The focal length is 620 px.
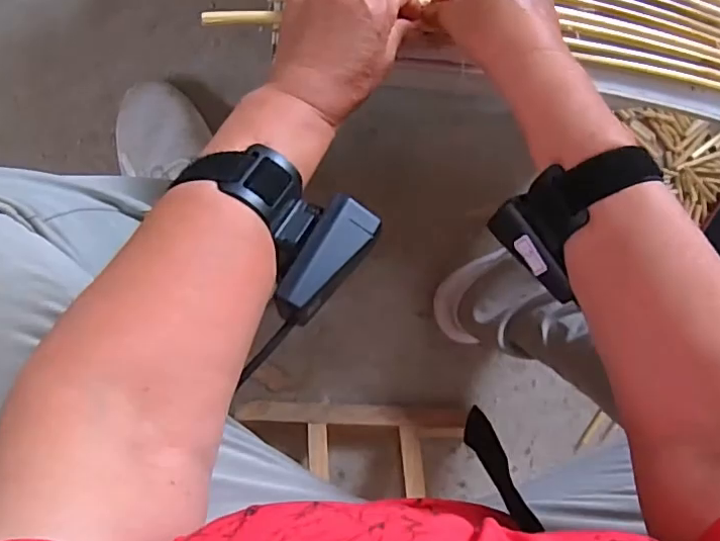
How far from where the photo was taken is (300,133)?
1.088 feet

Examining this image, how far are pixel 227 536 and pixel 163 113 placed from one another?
48.0 centimetres

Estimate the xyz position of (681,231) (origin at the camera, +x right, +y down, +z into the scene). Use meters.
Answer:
(0.150, -0.023, 0.265)

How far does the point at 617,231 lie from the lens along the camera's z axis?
0.917 feet

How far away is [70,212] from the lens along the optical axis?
0.309 metres

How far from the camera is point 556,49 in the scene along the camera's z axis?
313 millimetres

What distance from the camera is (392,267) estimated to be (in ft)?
2.227

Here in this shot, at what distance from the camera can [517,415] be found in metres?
0.736

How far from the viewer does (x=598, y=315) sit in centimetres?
29.9

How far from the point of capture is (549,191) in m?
0.316

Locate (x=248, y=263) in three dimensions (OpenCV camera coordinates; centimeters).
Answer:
(-5.3, -0.4, 29.5)

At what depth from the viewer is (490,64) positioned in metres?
0.318

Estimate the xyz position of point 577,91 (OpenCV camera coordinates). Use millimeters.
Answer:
(111, -97, 302)
